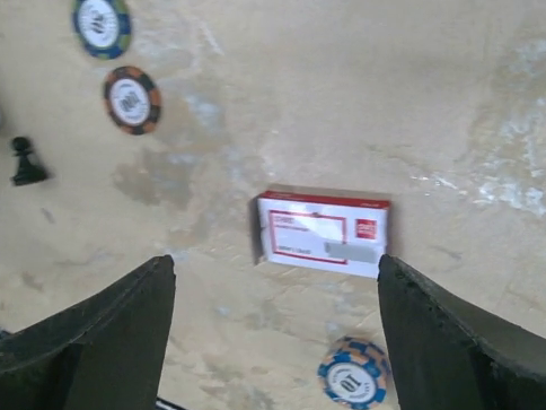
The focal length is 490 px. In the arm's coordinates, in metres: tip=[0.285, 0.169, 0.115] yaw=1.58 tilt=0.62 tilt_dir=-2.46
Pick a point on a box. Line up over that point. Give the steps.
Box: pixel (324, 232)
Going straight down, the gripper lands at: (367, 188)
Error right in the image ≈ -0.018 m
Error up in the image ≈ -0.023 m
Image right, in the arm's axes = (cos(yaw), sin(yaw)) = (cos(1.58), sin(1.58)) = (-0.009, 1.000)
Image up, in the arm's axes = (-sin(yaw), cos(yaw)) = (-1.000, -0.009)
Move = error right * image right + error up * image up = -0.018 * (-0.009, 1.000) + (-0.023) * (-1.000, -0.009) = (0.023, -0.018) m
New position = tip + move = (0.285, 0.169) + (0.023, -0.018) = (0.308, 0.151) m
Length of the move = sqrt(0.023^2 + (-0.018)^2) = 0.029 m
Lined up already (within 0.02 m)? 0.029 >= 0.02, so no
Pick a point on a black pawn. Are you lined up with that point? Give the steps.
Black pawn: pixel (32, 173)
Going straight down, the gripper lands at: (367, 188)
Error right in the image ≈ -0.226 m
Error up in the image ≈ -0.015 m, ignoring height (the point only appears above the landing spot because of the viewpoint)
Image right, in the arm's axes = (cos(yaw), sin(yaw)) = (cos(1.58), sin(1.58)) = (-0.009, 1.000)
Image up, in the arm's axes = (-sin(yaw), cos(yaw)) = (-1.000, -0.009)
Move = error right * image right + error up * image up = -0.226 * (-0.009, 1.000) + (-0.015) * (-1.000, -0.009) = (0.017, -0.226) m
New position = tip + move = (0.285, 0.169) + (0.017, -0.226) = (0.302, -0.057) m
Length of the move = sqrt(0.017^2 + (-0.226)^2) = 0.227 m
Lined up (within 0.02 m)? 0.227 >= 0.02, so no
